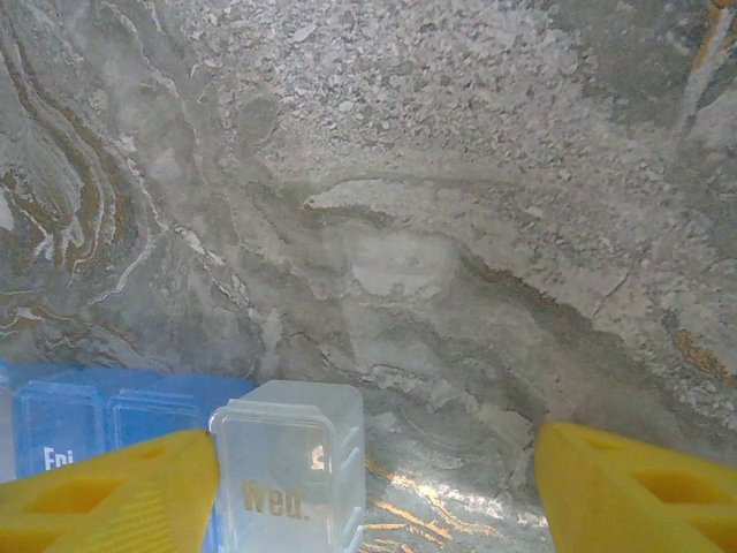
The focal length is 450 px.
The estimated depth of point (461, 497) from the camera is 10.4 cm.
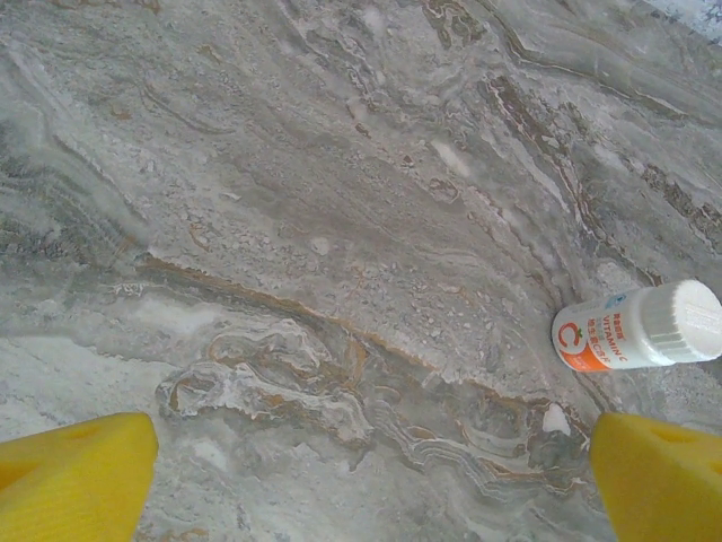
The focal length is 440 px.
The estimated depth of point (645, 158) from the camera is 37.8 cm.
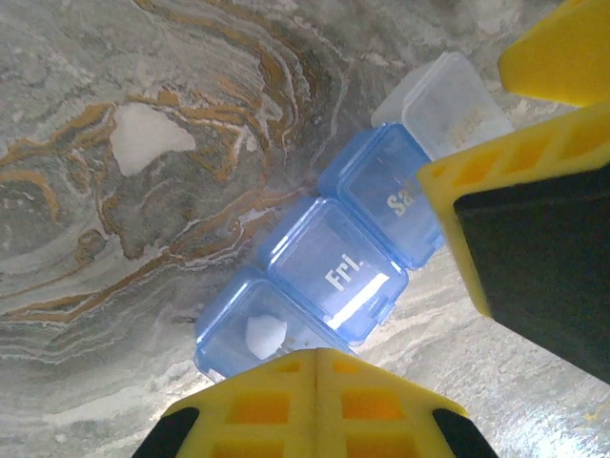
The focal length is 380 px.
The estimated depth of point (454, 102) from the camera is 11.0 cm.
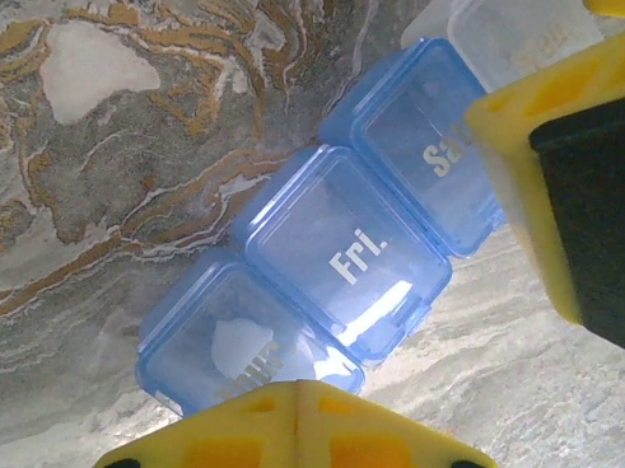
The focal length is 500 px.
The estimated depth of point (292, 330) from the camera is 9.8 cm.
